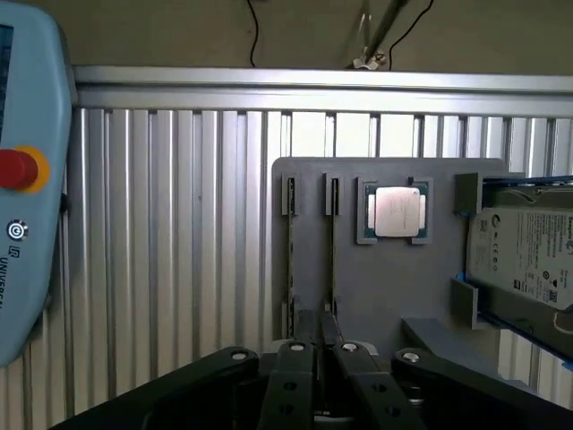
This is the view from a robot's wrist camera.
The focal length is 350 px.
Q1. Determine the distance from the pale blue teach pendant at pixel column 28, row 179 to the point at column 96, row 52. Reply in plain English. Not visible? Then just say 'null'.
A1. Around 109.5 centimeters.

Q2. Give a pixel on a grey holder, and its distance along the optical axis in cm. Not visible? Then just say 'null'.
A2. column 386, row 304, 31.7 centimeters

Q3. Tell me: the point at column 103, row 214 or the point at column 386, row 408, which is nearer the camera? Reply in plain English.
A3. the point at column 386, row 408

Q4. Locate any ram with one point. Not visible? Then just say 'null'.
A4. column 334, row 260

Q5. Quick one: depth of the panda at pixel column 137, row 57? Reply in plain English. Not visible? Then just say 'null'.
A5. null

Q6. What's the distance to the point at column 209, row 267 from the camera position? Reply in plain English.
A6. About 32.3 centimeters.

